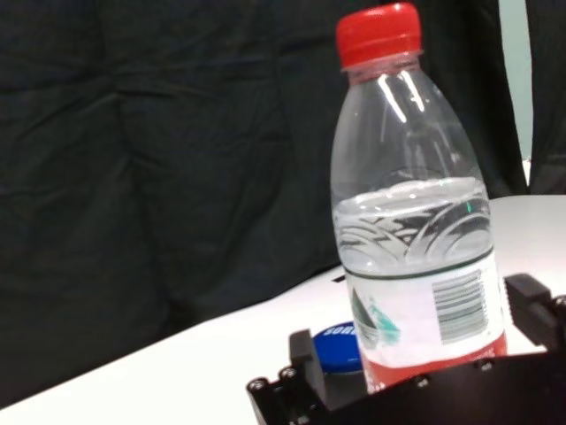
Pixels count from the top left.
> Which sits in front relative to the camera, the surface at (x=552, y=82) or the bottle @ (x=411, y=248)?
bottle @ (x=411, y=248)
